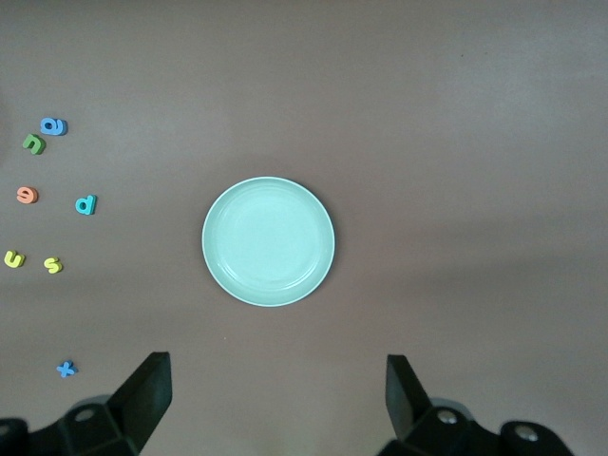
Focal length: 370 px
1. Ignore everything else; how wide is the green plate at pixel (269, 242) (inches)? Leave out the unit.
7.8
